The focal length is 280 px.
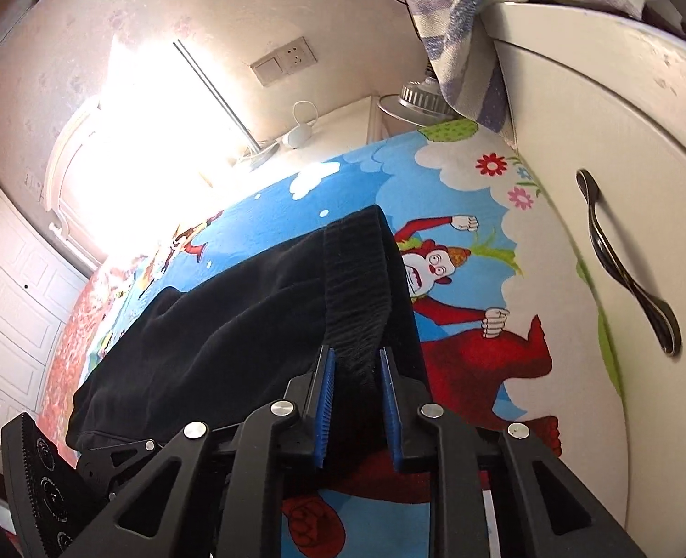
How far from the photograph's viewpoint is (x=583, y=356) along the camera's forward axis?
0.402 ft

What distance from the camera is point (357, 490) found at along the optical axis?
14.3cm

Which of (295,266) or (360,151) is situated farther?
(360,151)

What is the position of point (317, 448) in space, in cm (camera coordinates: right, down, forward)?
(-0.7, 4.5, 6.6)

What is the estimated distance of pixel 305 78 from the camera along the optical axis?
0.622 metres

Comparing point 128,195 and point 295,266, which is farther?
point 128,195

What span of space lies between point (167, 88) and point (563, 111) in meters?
0.973

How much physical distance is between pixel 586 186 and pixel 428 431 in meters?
0.163

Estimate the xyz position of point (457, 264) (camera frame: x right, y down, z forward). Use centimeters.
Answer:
(8.8, -1.1, 20.6)

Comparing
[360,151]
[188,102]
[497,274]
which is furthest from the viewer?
[188,102]

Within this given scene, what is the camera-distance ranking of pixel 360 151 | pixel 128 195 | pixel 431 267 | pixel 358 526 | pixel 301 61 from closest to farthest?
1. pixel 358 526
2. pixel 431 267
3. pixel 360 151
4. pixel 301 61
5. pixel 128 195

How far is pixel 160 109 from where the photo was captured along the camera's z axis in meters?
0.635

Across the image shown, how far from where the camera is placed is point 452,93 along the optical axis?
0.227 meters

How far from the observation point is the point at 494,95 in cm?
21.2

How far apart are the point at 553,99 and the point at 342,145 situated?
1.413ft

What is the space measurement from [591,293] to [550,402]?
83 millimetres

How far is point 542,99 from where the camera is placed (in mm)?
136

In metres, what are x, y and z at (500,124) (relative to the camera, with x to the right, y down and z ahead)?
(0.169, -0.169, 0.237)

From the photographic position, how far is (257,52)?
55.3 centimetres

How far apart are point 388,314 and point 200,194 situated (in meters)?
0.887

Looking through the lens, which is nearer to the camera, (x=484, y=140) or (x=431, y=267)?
(x=431, y=267)

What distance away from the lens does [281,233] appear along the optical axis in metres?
0.350

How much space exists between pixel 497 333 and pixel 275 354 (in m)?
0.153
